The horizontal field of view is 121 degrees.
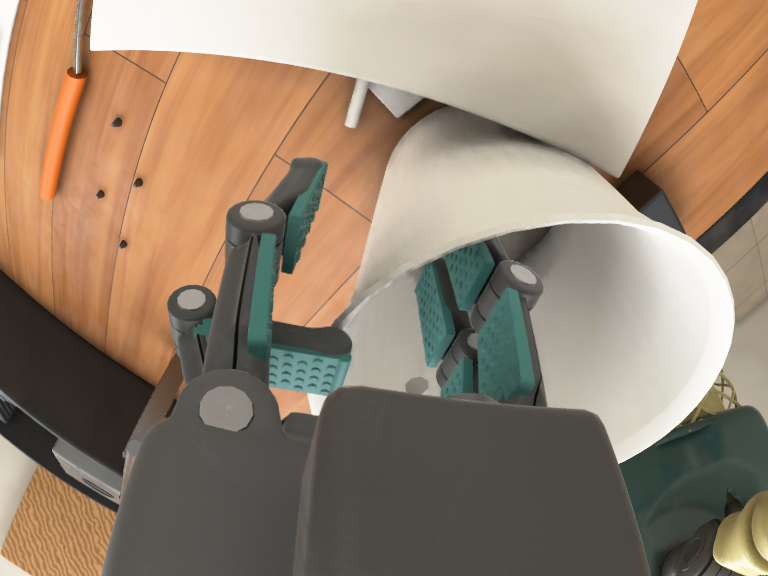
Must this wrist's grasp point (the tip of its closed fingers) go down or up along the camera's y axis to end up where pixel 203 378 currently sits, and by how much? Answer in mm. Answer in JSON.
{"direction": "down", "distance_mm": 26}

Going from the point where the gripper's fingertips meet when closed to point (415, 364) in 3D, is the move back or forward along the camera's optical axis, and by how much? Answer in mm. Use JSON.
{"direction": "forward", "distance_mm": 103}

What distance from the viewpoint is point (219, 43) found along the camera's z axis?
13.1 cm

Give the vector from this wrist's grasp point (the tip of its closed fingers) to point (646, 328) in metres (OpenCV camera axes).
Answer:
(0.149, 0.035, 0.030)

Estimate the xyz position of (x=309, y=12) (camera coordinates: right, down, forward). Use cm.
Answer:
(-3.2, -11.8, 12.3)

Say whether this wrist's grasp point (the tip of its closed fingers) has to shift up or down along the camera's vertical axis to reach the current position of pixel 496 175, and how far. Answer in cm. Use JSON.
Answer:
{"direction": "up", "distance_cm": 2.9}

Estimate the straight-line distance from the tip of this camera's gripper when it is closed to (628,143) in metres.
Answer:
0.14

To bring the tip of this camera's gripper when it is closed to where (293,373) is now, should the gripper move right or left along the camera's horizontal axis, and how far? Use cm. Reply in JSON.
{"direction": "left", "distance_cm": 2.4}

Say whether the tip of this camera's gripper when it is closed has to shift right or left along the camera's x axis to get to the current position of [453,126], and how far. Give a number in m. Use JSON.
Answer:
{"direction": "right", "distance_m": 0.045}

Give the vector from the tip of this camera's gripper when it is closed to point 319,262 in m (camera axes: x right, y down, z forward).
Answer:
(-0.063, -0.014, 0.232)

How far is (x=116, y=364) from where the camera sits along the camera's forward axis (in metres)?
0.54

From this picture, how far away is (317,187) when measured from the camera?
4.57 inches

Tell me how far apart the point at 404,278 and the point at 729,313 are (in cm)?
23.1

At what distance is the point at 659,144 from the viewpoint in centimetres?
24.7

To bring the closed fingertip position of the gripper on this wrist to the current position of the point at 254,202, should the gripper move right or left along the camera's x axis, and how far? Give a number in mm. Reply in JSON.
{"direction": "left", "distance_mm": 31}

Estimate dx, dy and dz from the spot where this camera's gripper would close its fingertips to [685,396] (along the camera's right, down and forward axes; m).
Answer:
(0.152, 0.066, -0.005)

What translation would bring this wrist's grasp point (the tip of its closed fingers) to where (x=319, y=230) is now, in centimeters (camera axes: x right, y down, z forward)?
(-5.9, -4.3, 20.8)

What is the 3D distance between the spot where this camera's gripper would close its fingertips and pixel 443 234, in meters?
0.04

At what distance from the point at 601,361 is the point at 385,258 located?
0.552 feet

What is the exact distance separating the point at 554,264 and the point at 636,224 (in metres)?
0.23
